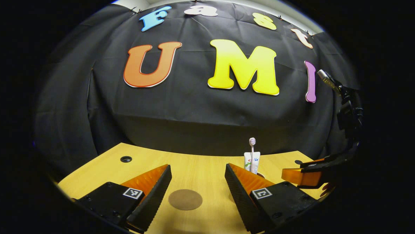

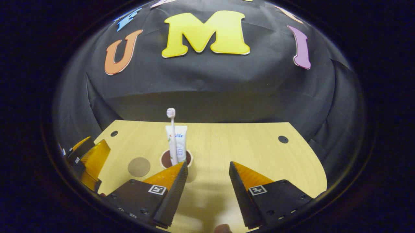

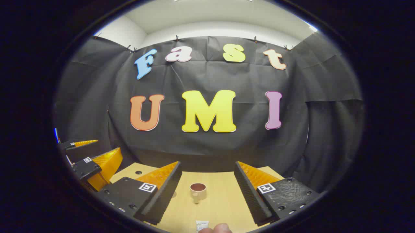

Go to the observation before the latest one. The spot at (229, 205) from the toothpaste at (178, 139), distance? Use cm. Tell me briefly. roughly 23.0 cm
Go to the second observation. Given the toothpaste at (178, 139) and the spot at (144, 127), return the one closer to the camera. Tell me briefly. Looks like the toothpaste at (178, 139).
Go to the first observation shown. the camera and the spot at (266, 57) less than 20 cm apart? nope
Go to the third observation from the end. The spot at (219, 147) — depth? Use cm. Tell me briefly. Maybe 49.4 cm.
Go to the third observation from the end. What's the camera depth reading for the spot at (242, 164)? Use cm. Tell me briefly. 41.0 cm from the camera.
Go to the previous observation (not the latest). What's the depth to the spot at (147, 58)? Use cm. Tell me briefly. 33.7 cm.
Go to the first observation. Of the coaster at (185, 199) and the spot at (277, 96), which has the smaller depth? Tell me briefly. That's the coaster at (185, 199).
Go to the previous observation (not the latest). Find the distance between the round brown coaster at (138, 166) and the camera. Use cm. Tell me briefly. It's about 27.9 cm away.
